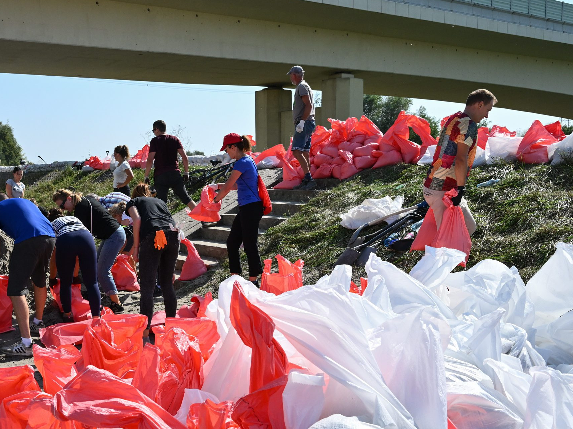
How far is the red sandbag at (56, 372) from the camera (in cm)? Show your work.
Edge pixels: (54, 347), (54, 393)
True size ≈ 19.5 cm
Size in pixels = 393 − 347 = 46 px
Focal length ≈ 600 px
Distance = focal length × true size ÷ size in pixels = 600 × 19.5 ÷ 46 = 254.3 cm
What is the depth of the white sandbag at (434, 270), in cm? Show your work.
Edge pixels: (455, 249), (430, 289)
True size ≈ 25.2 cm
Size in pixels = √((455 − 430)² + (289 − 249)²) = 47 px
Distance = focal length × true size ÷ size in pixels = 600 × 25.2 ÷ 47 = 321.7 cm
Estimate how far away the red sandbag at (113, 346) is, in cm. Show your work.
Edge pixels: (81, 346), (143, 346)
True size ≈ 27.4 cm
Size in pixels = 143 − 81 = 62 px
Distance = focal length × true size ÷ size in pixels = 600 × 27.4 ÷ 62 = 265.2 cm
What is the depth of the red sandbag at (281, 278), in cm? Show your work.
Edge pixels: (261, 276), (302, 276)
True size ≈ 21.1 cm
Size in pixels = 302 − 261 = 41 px
Distance = focal length × true size ÷ size in pixels = 600 × 21.1 ÷ 41 = 308.8 cm
